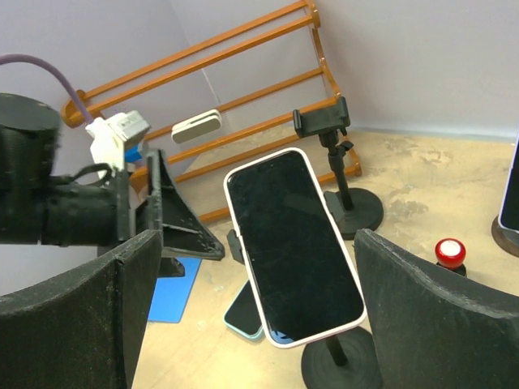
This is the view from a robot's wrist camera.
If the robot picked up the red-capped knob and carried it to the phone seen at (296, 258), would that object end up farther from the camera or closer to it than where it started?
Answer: Closer
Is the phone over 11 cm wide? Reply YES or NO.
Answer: NO
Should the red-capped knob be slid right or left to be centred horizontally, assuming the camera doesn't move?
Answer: Left
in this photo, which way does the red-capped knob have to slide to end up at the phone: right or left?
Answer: Left
